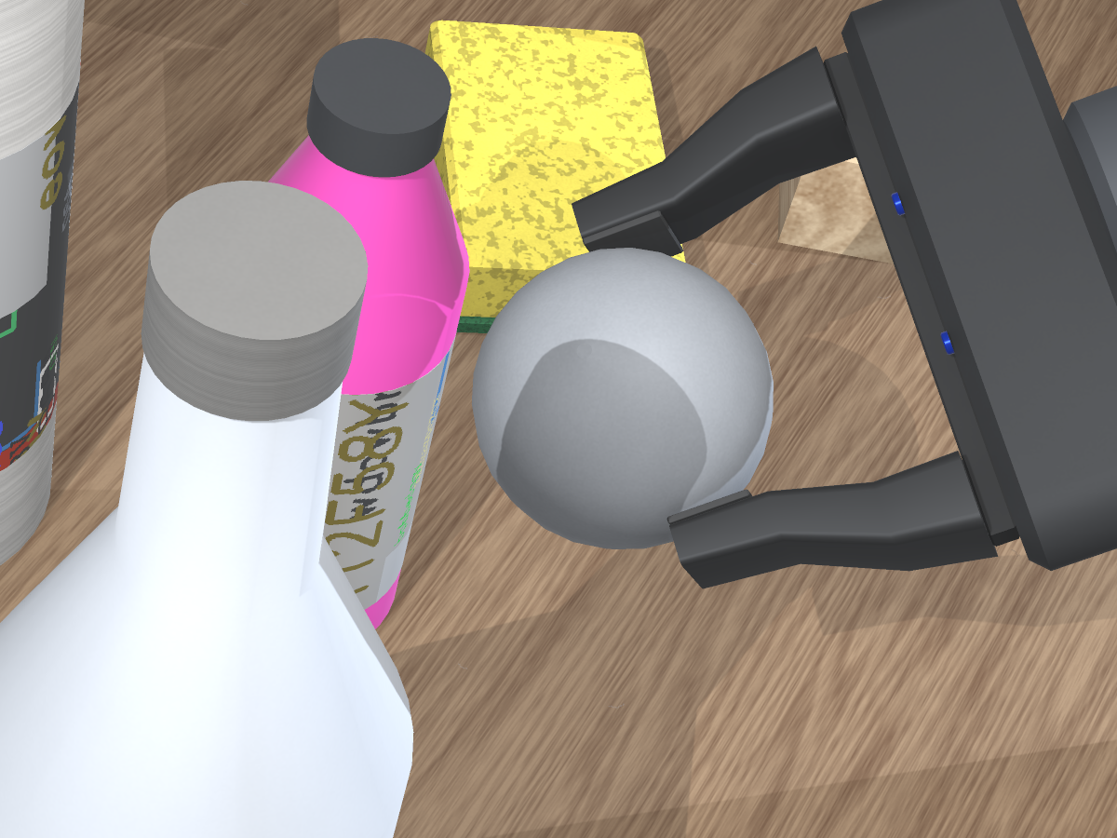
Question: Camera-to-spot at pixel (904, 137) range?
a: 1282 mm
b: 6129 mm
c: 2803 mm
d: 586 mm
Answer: d

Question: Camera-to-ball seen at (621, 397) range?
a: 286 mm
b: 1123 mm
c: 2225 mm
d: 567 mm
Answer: d

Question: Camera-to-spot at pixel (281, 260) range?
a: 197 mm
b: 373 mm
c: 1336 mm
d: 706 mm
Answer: b

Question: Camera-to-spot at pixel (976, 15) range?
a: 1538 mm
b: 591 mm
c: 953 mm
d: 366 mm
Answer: b

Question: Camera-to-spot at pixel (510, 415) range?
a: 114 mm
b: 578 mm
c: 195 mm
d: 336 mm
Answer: b

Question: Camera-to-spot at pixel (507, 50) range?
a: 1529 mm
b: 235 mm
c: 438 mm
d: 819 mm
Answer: d

